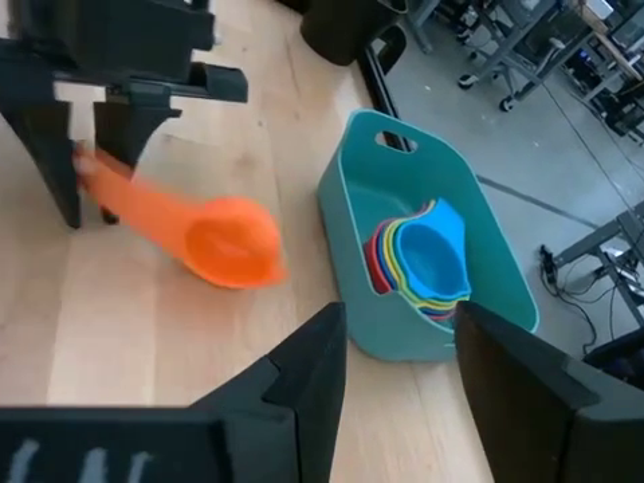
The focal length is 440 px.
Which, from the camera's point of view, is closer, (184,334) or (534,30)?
(184,334)

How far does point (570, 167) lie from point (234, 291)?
420.4 centimetres

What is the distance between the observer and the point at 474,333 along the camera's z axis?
0.291 ft

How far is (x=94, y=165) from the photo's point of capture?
252 millimetres

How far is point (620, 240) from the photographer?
248.3cm

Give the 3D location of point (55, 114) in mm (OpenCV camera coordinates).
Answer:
(-130, -62, 224)

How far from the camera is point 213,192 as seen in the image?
1.087ft

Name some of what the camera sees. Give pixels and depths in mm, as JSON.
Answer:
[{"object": "orange cup", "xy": [228, 244], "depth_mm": 238}]

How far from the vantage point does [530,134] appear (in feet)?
11.821

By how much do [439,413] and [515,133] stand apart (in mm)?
3594

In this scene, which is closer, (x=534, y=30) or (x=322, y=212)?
(x=322, y=212)

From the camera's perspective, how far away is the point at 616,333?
2.478m

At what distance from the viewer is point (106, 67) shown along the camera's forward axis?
7.44 inches

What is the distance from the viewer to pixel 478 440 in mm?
327

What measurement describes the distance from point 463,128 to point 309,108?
2658 mm

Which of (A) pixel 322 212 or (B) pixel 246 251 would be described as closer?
(B) pixel 246 251

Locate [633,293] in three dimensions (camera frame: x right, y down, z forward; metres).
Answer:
(1.706, 0.283, 2.222)

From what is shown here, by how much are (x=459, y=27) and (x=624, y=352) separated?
3130 mm
